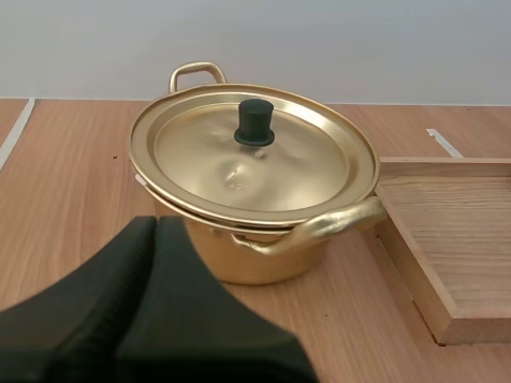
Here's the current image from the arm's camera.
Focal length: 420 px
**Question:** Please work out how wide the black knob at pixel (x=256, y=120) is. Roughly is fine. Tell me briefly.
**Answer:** roughly 2cm

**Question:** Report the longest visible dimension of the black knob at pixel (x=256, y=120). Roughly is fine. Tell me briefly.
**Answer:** About 3cm, I think.

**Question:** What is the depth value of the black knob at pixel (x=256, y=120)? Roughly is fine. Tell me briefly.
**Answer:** Close to 27cm.

